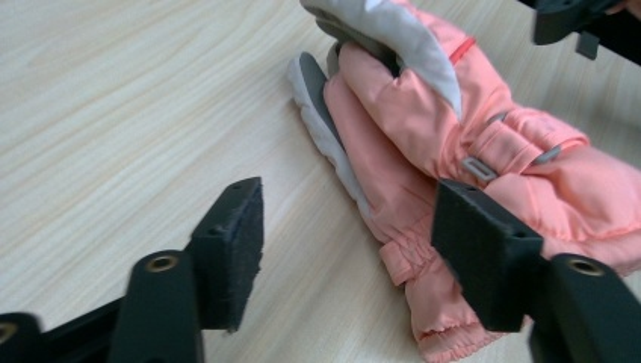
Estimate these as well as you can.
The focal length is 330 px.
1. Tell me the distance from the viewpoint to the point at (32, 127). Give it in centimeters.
19.5
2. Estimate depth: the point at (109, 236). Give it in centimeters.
17.3
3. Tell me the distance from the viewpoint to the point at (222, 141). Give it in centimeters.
21.6
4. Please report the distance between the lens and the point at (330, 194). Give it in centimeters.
21.2
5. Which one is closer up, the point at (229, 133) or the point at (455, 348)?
point at (455, 348)
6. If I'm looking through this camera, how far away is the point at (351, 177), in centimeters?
20.9
